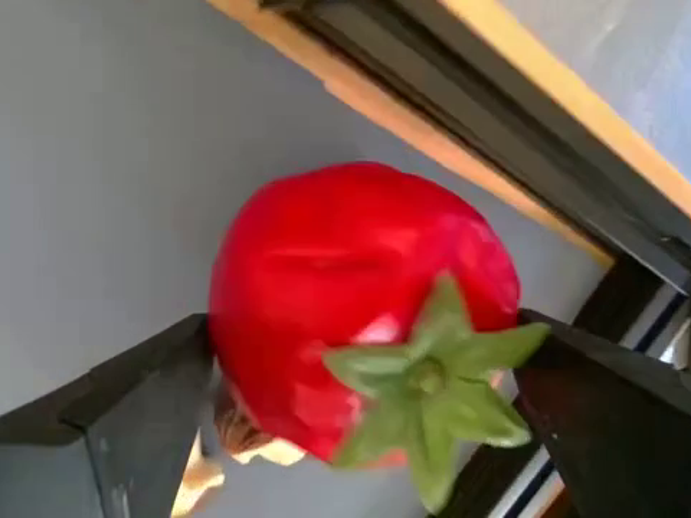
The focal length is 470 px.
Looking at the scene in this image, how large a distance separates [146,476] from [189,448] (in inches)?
0.72

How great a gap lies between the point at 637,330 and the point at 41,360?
192 millimetres

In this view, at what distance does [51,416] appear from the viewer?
0.194 ft

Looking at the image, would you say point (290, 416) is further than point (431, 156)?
No

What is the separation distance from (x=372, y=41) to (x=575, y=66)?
0.072 m

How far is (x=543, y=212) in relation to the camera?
0.159m

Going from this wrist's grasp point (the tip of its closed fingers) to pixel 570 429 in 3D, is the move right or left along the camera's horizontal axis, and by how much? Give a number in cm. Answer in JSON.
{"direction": "right", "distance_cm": 3.9}

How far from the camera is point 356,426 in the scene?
8.9cm

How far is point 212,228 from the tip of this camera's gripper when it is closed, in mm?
54

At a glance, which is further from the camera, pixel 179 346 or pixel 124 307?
pixel 124 307

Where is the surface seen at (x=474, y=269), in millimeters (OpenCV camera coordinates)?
(25, 2, 95)

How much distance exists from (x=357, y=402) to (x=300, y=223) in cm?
3.6

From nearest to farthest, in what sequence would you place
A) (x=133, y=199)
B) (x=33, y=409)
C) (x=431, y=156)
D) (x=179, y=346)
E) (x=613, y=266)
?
1. (x=33, y=409)
2. (x=179, y=346)
3. (x=133, y=199)
4. (x=431, y=156)
5. (x=613, y=266)

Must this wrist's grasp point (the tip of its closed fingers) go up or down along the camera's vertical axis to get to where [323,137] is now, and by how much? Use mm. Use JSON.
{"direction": "up", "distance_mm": 53}

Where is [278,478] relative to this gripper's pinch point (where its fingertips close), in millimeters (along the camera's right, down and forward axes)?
(-26, 60, 56)

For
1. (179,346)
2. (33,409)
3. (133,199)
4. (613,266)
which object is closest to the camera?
(33,409)

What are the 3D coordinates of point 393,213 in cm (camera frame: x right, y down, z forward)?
(0.9, -0.9, 9.3)

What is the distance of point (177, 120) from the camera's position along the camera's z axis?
0.121 m

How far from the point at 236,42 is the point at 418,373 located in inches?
3.69

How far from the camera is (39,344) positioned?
0.128 m

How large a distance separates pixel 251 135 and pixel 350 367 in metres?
0.074

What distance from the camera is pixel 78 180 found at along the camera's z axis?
118 millimetres

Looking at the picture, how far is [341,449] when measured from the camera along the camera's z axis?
8.7 cm

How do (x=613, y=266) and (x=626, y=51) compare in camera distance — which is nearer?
(x=626, y=51)

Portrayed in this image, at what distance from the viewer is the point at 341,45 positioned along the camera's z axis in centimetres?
12.0

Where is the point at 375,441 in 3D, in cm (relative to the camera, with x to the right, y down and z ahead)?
(0.5, 3.3, 8.6)

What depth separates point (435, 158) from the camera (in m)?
0.145
